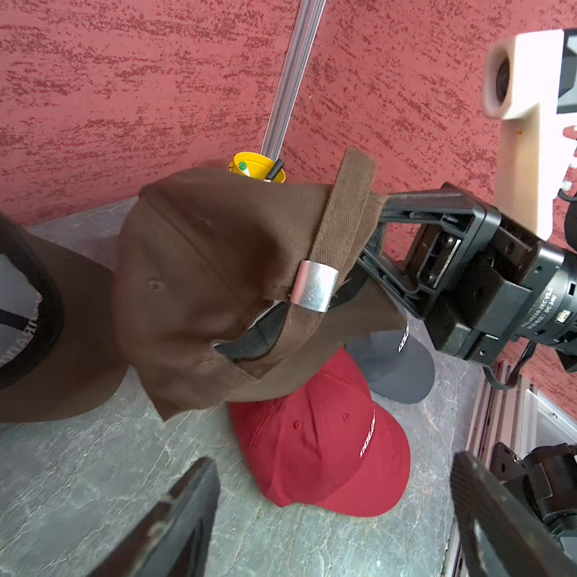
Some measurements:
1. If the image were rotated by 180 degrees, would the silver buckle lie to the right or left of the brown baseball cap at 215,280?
Left.
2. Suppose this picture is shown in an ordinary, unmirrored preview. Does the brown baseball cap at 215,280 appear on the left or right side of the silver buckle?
Left.
